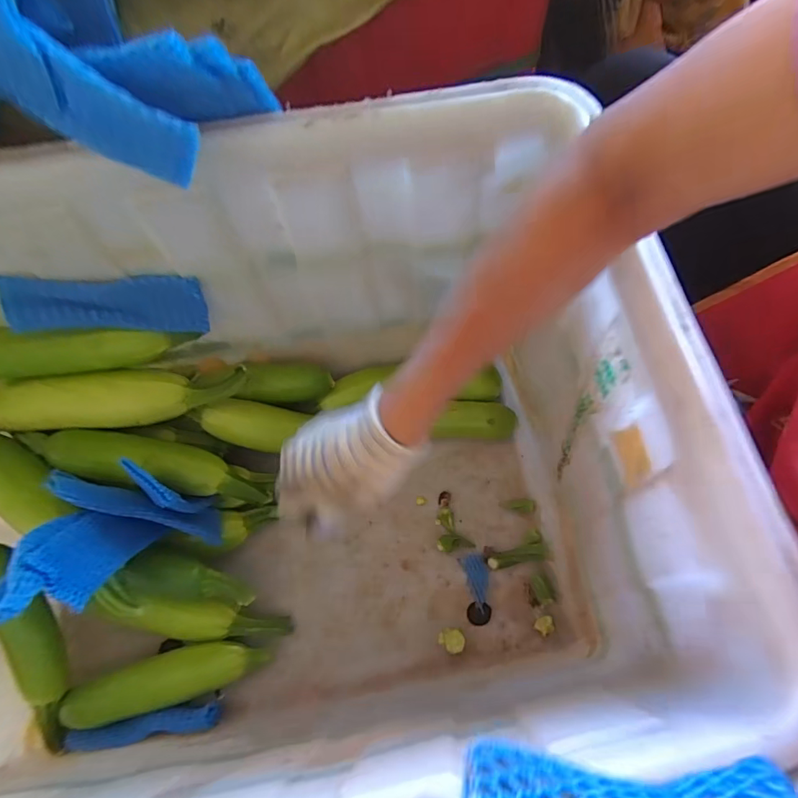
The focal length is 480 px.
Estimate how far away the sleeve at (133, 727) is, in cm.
52.3
